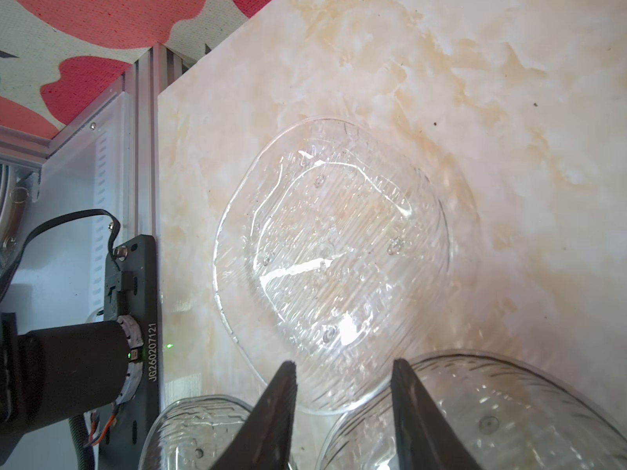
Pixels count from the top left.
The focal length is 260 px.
How far does the camera sit from the point at (153, 318)? Answer in a sentence.
Seen from the camera, the point at (153, 318) lies at a depth of 25.4 cm.
The point at (375, 18) to the point at (183, 53), how far? Answer in a sentence.
distance from the point at (375, 18) to the point at (183, 53) is roughly 27.9 cm
Estimate depth: the point at (512, 369). Answer in a sentence.
The estimated depth of the point at (512, 369) from the camera is 11.1 cm.
What distance is the point at (626, 331) from the camera at? Answer in a sentence.
The photo places the point at (626, 331) at a depth of 9.2 cm.
How long would a straight line from the point at (434, 296) to the point at (153, 318) be? Answer in a sentence.
The actual distance between the point at (434, 296) and the point at (153, 318) is close to 24.1 cm.
How much deeper does the point at (375, 18) sit in the image than the point at (500, 402)? Use a full sentence.
The distance from the camera to the point at (375, 18) minus the distance to the point at (500, 402) comes out to 5.8 cm.
What's the camera's distance to the point at (434, 296)? Answer in a sentence.
The distance from the camera to the point at (434, 296) is 13.2 cm.
